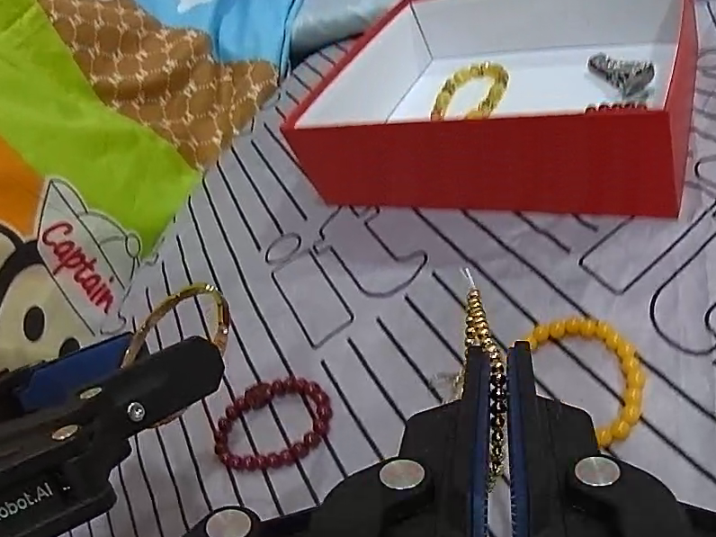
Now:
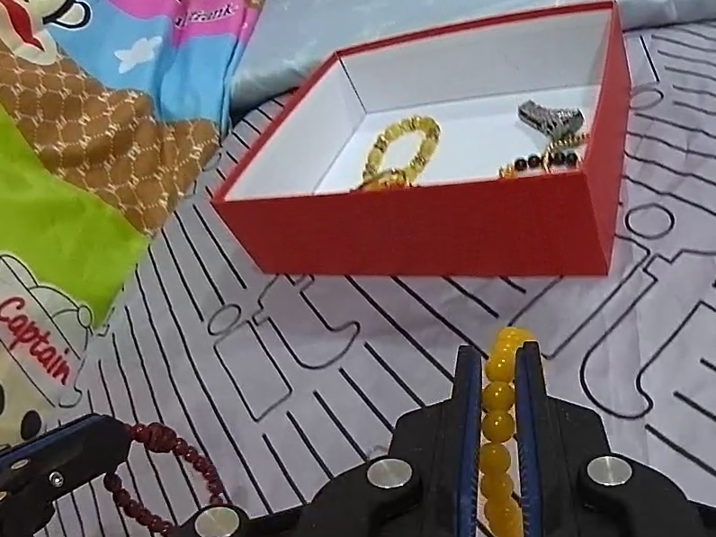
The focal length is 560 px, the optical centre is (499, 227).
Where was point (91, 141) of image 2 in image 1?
[147, 76]
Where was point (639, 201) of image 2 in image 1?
[708, 152]
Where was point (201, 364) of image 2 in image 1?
[257, 292]
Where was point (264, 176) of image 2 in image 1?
[330, 111]
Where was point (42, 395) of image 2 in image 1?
[83, 322]
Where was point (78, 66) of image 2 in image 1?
[137, 3]
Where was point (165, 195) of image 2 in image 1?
[219, 133]
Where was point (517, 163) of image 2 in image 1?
[594, 106]
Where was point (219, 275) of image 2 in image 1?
[278, 207]
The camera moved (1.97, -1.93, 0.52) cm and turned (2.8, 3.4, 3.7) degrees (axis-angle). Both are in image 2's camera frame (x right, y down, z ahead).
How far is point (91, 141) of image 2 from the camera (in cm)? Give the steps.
Match in image 1: (147, 76)
Lens distortion: too large to triangulate
Estimated depth ≈ 44.8 cm
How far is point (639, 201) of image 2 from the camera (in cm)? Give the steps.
Match in image 1: (708, 152)
Lens distortion: too large to triangulate
Estimated depth ≈ 29.7 cm
